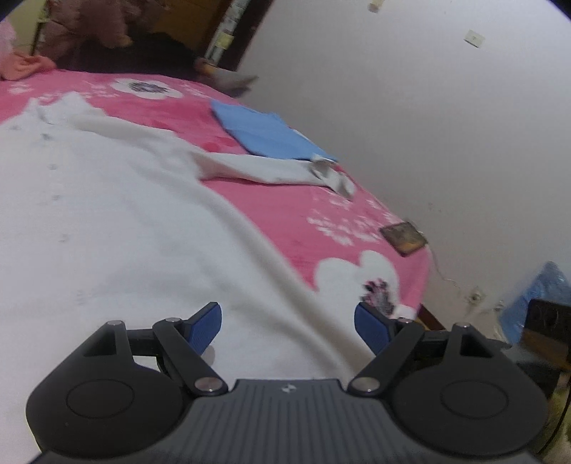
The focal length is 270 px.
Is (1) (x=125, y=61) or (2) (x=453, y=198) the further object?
(2) (x=453, y=198)

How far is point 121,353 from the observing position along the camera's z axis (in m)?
0.068

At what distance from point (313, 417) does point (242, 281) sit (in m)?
0.191

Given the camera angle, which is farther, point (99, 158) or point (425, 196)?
point (425, 196)

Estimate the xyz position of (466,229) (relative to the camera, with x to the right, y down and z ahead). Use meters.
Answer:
(0.872, -0.075, 1.083)

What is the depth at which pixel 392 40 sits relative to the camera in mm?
1042

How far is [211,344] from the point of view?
0.586 ft

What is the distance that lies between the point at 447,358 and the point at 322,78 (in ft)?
5.441

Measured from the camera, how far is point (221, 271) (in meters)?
0.232

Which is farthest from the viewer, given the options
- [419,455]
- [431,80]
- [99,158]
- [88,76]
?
[431,80]

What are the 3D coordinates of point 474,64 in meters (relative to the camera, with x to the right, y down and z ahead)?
(0.924, -0.889, 0.832)

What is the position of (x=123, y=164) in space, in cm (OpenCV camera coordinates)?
(-20.6, -10.2, 27.8)

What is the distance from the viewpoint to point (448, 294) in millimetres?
1196

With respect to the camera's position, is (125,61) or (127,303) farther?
(125,61)

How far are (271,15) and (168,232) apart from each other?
6.796 ft

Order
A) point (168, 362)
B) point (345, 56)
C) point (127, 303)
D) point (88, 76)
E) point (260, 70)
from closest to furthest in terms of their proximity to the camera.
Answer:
1. point (168, 362)
2. point (127, 303)
3. point (88, 76)
4. point (345, 56)
5. point (260, 70)

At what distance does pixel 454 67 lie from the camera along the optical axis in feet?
2.977

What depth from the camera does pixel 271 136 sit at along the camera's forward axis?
0.597m

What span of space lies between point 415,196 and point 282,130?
86.1 centimetres

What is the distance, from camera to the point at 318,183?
0.515 m

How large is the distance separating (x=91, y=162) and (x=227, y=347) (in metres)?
0.282

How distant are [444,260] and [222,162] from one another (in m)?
1.224

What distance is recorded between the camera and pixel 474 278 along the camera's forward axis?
1.093 metres
